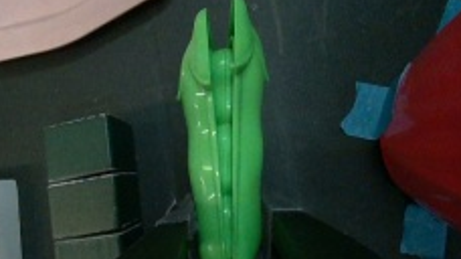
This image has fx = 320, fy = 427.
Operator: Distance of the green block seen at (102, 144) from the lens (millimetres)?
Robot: ~161 millimetres
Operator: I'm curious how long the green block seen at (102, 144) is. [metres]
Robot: ~0.044 metres
